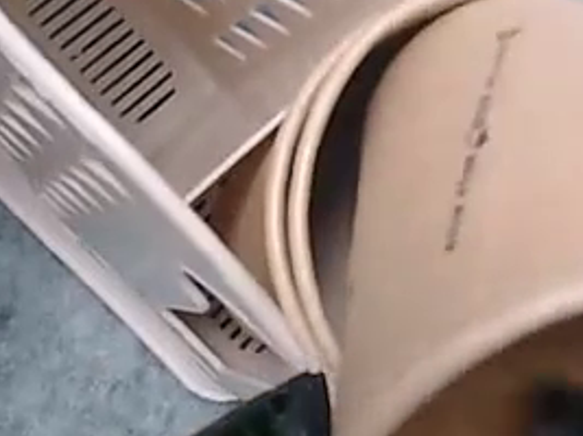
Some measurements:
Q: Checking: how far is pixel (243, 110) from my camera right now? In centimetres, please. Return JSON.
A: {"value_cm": 32.6}
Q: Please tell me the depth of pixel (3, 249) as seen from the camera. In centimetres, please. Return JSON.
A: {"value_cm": 29.5}
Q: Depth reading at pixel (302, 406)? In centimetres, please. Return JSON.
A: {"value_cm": 12.6}
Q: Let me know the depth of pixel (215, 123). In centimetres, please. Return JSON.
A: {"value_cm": 32.2}
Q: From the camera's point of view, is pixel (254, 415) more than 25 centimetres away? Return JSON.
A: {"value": false}
